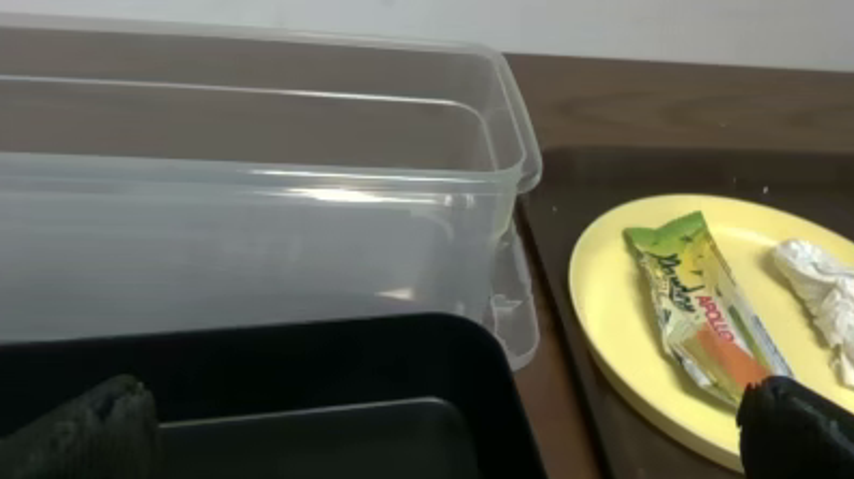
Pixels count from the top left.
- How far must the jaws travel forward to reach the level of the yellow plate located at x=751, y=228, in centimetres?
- 27.6 centimetres
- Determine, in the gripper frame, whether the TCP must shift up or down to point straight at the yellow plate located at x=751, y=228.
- down
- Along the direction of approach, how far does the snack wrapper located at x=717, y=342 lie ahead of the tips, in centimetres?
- 18.4 centimetres
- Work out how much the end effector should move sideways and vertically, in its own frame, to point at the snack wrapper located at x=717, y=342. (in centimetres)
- 12.5 centimetres to the right, 14.2 centimetres down
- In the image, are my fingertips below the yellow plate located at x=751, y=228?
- yes
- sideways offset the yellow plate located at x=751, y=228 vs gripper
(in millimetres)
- 175 millimetres to the right
